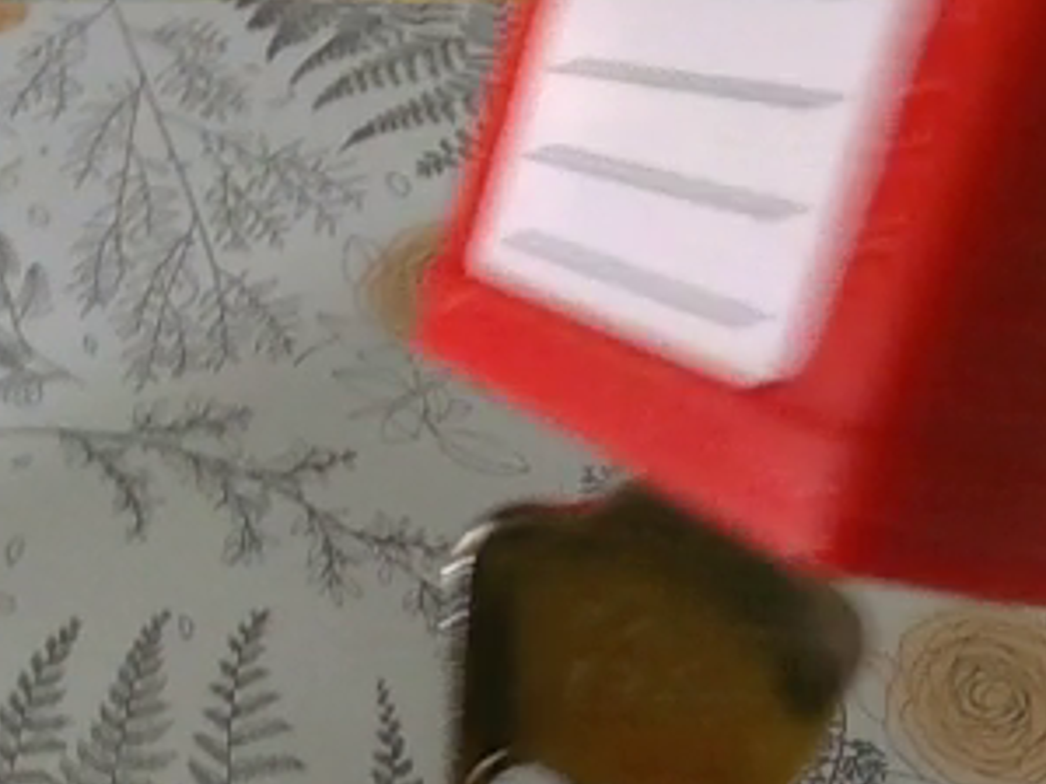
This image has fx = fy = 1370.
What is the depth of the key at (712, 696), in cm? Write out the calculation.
Actual size ≈ 2.2 cm
Opposite edges: (455, 739), (852, 673)
Size in the image = sqrt((852 - 455)^2 + (739 - 673)^2) = 402 px
Depth = focal length * actual size / size in the image = 1370 * 2.2 / 402 = 7.5 cm
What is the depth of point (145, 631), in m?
0.268
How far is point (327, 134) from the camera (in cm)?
35.3
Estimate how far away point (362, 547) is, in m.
0.277
